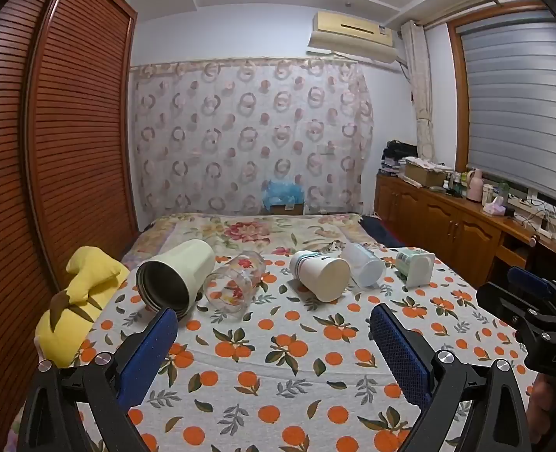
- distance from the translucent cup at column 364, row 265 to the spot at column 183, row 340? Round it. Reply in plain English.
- About 30 centimeters, straight-line.
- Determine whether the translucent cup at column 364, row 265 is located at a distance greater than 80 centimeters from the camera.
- No.
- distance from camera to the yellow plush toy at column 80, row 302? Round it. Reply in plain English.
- I'd estimate 40 centimeters.
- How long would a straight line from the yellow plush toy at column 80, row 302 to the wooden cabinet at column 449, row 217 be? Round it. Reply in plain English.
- Roughly 192 centimeters.
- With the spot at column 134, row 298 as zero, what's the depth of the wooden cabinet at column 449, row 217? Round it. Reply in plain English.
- About 100 centimeters.
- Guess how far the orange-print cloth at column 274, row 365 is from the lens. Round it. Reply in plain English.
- It's 24 centimeters away.
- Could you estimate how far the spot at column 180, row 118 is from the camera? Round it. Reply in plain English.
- Roughly 193 centimeters.
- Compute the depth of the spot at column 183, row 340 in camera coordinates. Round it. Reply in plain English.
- It's 27 centimeters away.
